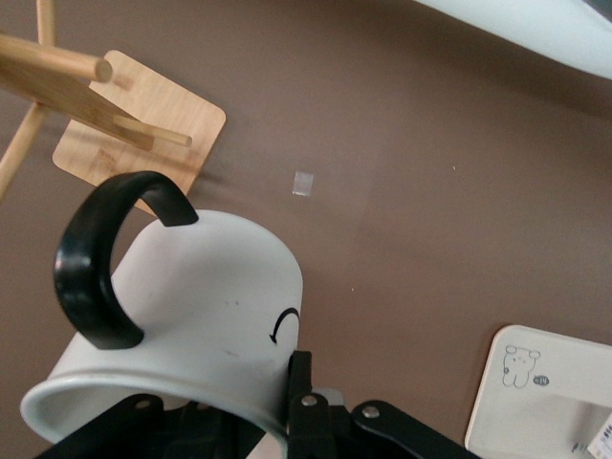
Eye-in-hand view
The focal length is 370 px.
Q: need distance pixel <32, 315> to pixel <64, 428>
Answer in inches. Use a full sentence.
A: The distance of pixel <32, 315> from pixel <64, 428> is about 16.5 in.
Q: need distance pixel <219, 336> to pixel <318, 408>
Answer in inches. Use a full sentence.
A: The distance of pixel <219, 336> from pixel <318, 408> is about 1.7 in.
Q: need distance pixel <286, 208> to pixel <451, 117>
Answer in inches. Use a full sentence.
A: The distance of pixel <286, 208> from pixel <451, 117> is about 10.4 in.
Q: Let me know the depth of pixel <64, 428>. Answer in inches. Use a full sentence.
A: Pixel <64, 428> has a depth from the camera of 5.5 in.
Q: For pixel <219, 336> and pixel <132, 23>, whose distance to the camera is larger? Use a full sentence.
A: In terms of distance to the camera, between pixel <219, 336> and pixel <132, 23> the larger belongs to pixel <132, 23>.
